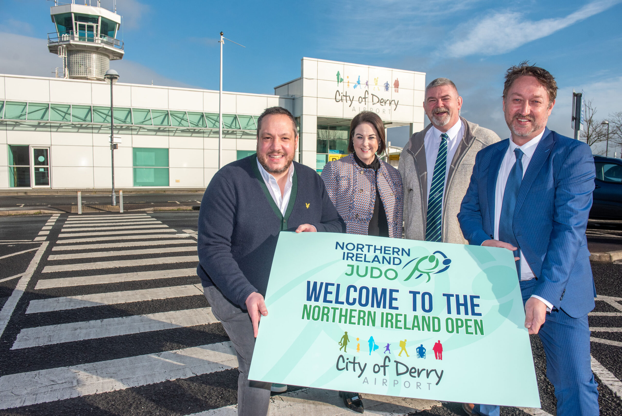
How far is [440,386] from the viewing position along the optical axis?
6.30 feet

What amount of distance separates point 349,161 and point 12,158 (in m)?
28.8

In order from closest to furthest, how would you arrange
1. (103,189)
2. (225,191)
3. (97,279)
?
(225,191) < (97,279) < (103,189)

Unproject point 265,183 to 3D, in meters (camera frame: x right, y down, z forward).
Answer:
(-0.26, -0.14, 2.43)

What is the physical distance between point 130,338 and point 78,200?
13305 mm

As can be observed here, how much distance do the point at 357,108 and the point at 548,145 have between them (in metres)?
29.2

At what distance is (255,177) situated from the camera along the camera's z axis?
2.39 m

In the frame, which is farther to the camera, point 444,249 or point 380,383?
point 444,249

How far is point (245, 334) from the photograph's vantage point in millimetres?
2260

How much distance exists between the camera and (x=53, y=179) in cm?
2570

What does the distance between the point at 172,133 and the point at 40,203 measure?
419 inches

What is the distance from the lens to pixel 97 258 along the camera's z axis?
7.89 metres

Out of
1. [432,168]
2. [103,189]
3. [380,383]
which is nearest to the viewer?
[380,383]

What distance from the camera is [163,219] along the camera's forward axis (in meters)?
14.2

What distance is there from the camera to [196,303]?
17.8 ft

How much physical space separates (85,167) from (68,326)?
24739 millimetres

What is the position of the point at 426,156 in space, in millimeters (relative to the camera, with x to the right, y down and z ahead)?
(939, -420, 3381)

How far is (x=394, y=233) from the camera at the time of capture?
130 inches

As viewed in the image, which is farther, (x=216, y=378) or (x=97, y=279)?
(x=97, y=279)

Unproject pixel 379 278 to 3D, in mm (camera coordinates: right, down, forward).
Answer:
(371, 379, 2234)

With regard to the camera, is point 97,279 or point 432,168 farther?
point 97,279

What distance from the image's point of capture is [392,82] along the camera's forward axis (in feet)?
103

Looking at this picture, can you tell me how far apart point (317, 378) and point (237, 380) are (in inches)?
69.3
